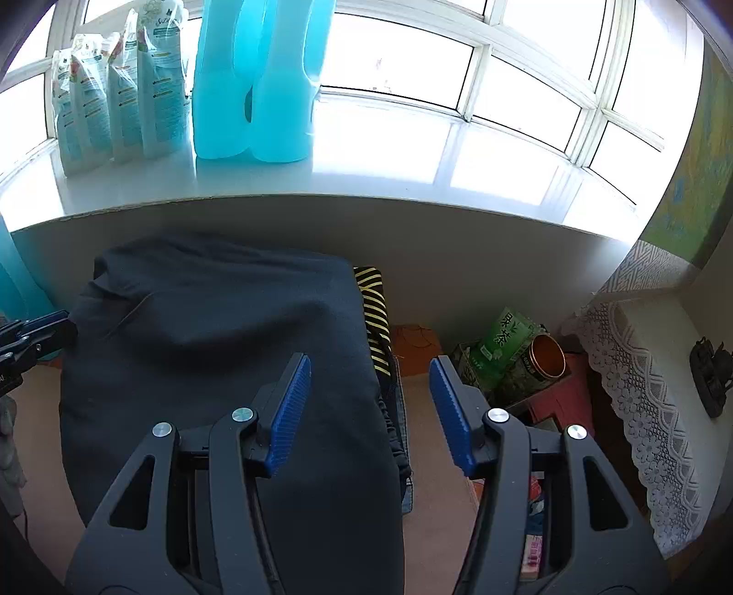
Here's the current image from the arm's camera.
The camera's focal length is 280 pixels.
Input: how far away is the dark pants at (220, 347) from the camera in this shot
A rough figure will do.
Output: 0.15 m
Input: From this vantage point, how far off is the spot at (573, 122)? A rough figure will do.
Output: 0.91 m
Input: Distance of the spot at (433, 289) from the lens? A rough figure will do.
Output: 0.33 m
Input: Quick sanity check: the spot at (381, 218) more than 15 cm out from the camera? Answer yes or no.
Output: yes
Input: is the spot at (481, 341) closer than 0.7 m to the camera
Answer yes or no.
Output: yes
